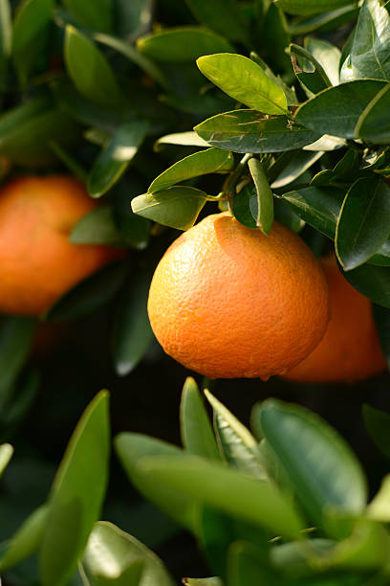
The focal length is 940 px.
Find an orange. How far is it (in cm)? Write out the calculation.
Position in the image: (238, 299)
Opposite edges: (150, 295), (326, 304)
Size in pixels = √((326 − 150)² + (304 − 295)²) = 176 px
Physical size ≈ 7.4 cm
Distance = focal length × physical size ÷ size in pixels = 940 × 7.4 ÷ 176 = 39.5 cm
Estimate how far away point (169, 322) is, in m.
0.399
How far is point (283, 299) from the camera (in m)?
0.390
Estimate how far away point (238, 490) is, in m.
0.282
